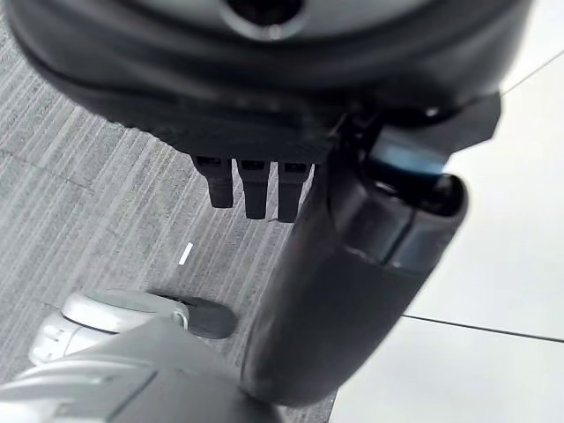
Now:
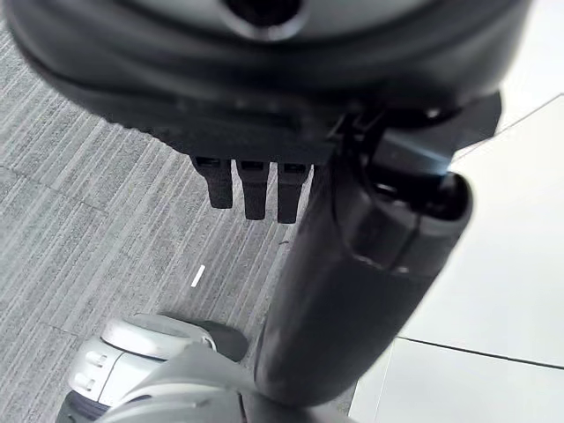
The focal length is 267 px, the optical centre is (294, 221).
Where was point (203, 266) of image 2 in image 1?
[190, 244]
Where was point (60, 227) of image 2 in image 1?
[47, 206]
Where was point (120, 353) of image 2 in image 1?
[77, 328]
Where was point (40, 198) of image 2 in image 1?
[27, 177]
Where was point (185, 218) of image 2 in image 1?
[171, 195]
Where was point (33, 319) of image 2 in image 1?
[25, 296]
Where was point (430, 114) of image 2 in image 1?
on the gripper
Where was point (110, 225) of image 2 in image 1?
[96, 203]
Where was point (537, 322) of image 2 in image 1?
[523, 300]
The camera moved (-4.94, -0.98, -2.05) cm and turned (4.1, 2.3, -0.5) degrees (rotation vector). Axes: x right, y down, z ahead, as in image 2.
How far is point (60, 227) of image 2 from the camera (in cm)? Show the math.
In image 1: (47, 206)
Lens distortion: small
Without the rotation = (47, 206) rotated by (-4.1, -2.3, 0.5) degrees = (27, 223)
Parallax in x = 27 - 60 = -33 px
Pixels from centre = 27 - 294 = -267 px
Depth = (focal length * move right - pixels from centre * move ahead) / parallax = (267 * (-4.94) - (-267) * (-2.05)) / (-33) = (-1318.98 - 547.35) / (-33) = -1866.33 / (-33) = 56.6 cm
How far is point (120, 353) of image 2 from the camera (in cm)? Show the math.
In image 1: (77, 328)
Lens distortion: small
Without the rotation = (77, 328) rotated by (-4.1, -2.3, 0.5) degrees = (50, 353)
Parallax in x = 50 - 120 = -70 px
Pixels from centre = 50 - 294 = -244 px
Depth = (focal length * move right - pixels from centre * move ahead) / parallax = (267 * (-4.94) - (-244) * (-2.05)) / (-70) = (-1318.98 - 500.2) / (-70) = -1819.18 / (-70) = 26.0 cm
